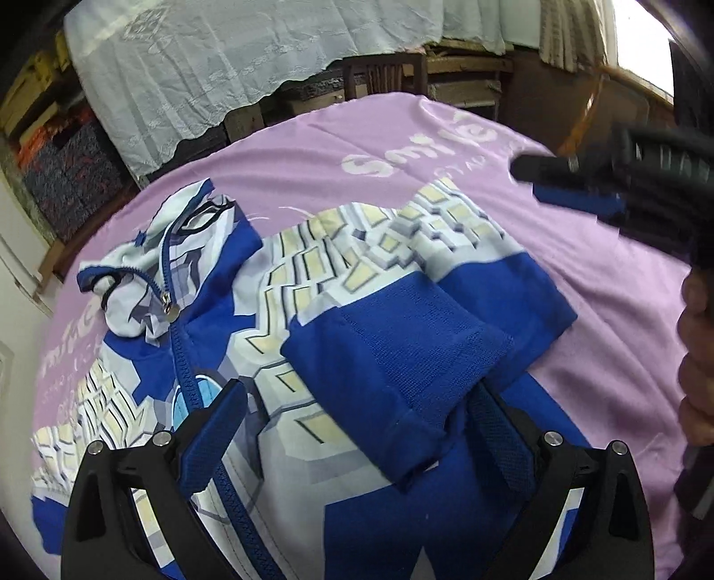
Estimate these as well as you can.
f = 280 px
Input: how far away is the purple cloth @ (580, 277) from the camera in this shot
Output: about 15.3 cm
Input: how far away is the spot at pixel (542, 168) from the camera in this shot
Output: about 9.4 cm
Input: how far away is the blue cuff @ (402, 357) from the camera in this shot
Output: about 11.8 cm
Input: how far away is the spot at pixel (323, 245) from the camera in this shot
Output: about 19.1 cm
